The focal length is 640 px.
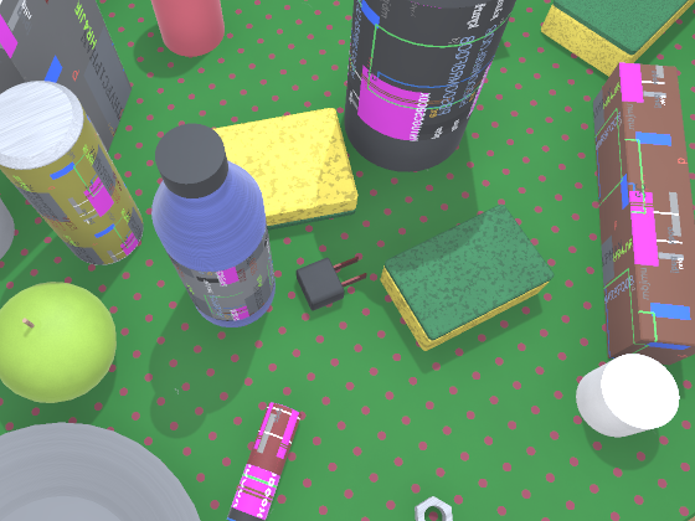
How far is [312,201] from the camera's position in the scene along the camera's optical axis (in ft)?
1.38

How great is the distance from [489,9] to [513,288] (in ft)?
0.53

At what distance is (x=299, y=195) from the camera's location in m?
0.42

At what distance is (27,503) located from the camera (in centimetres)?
35.6

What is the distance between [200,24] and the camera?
464mm

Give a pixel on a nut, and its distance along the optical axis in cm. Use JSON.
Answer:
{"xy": [444, 511], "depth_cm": 36.4}

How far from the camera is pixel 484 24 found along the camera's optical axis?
0.34 meters

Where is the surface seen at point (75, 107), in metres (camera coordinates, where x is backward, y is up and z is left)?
(-0.311, 0.078, 0.138)

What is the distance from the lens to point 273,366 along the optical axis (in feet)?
1.31

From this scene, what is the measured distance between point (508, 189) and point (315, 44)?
186mm

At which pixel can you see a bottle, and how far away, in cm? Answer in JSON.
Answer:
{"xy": [214, 227], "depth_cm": 29.0}

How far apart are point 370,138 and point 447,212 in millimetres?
74

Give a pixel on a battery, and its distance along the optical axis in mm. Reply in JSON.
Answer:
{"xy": [264, 468], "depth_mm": 357}

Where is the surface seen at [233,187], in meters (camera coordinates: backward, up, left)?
(-0.289, 0.034, 0.052)

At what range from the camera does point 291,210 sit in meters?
0.42

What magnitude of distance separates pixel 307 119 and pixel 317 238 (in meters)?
0.08

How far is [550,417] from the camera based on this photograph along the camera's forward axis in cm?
39.9

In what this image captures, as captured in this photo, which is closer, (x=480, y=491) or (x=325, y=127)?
(x=480, y=491)
